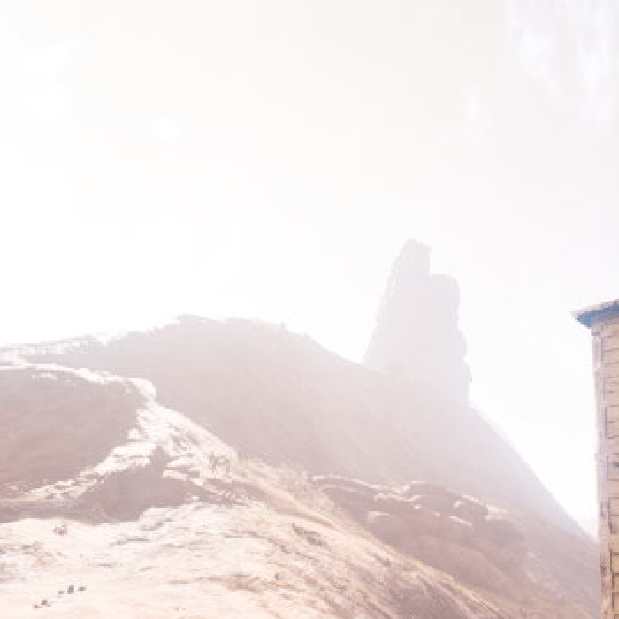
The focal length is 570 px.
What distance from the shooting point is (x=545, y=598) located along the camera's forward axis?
1371 inches

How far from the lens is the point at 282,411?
1766 inches

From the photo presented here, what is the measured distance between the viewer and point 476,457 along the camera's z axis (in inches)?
2923

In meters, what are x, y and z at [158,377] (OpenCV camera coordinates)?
(-9.83, 4.17, 42.02)

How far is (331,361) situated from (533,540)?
88.2ft

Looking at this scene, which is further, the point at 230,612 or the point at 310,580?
the point at 310,580

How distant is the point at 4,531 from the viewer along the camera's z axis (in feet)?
66.9

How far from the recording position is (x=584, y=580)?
47254mm

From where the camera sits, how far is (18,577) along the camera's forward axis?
59.9 ft

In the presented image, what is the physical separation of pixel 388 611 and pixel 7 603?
1035cm

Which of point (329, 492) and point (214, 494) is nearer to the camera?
point (214, 494)

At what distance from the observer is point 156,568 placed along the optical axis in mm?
18586

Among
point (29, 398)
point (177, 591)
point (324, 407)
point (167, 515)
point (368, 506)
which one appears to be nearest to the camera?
point (177, 591)

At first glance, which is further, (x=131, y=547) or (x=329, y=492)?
(x=329, y=492)

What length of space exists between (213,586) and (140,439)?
13154 millimetres

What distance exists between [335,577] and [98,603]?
6.95m

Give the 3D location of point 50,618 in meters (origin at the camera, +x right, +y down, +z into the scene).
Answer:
(-5.55, 6.66, 15.08)

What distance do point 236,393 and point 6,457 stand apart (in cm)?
1705

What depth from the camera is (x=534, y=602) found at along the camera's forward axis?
32057 mm

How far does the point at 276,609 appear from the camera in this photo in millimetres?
16141

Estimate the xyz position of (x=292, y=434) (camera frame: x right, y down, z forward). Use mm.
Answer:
(-695, 8388, 42785)

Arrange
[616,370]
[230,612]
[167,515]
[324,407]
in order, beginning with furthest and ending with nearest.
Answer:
[324,407], [167,515], [230,612], [616,370]

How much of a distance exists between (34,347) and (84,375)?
1648cm
